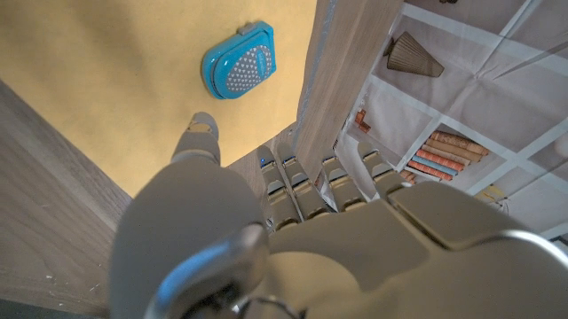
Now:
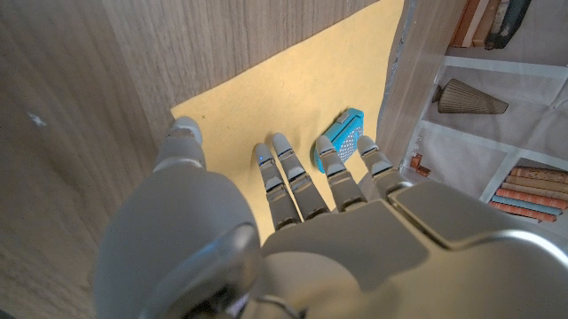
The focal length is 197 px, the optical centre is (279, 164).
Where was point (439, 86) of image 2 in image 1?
[392, 38]
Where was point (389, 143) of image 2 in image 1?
[331, 92]
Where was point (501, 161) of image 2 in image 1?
[426, 125]
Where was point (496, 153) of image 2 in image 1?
[424, 117]
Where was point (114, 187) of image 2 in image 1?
out of view
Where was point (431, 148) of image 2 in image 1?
[374, 105]
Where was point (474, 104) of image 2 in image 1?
[417, 63]
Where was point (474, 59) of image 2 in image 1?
[428, 12]
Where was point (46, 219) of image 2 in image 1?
out of view
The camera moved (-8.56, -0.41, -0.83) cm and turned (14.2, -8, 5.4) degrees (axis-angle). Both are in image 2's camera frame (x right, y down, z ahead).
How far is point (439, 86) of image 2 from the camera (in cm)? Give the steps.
Match in image 1: (392, 38)
Lens distortion: small, but non-square pixels can throw off triangulation
Depth: about 49.1 cm
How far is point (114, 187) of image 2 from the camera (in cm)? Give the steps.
Match in image 1: out of view, so can't triangulate
Depth: about 13.0 cm
